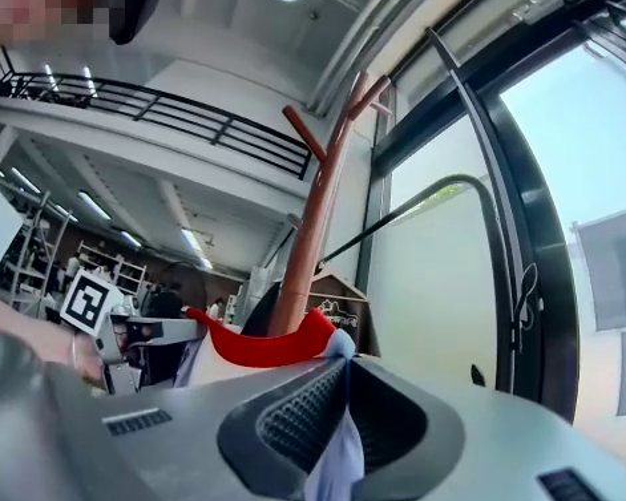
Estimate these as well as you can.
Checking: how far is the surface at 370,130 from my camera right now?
The depth is 1792 millimetres.

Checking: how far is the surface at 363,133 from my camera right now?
The depth is 1736 millimetres.

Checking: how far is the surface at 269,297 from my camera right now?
The depth is 866 millimetres.

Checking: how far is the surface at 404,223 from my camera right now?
The depth is 1161 millimetres.

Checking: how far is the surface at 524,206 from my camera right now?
The depth is 442 millimetres.

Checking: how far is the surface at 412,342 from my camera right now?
The depth is 817 millimetres.

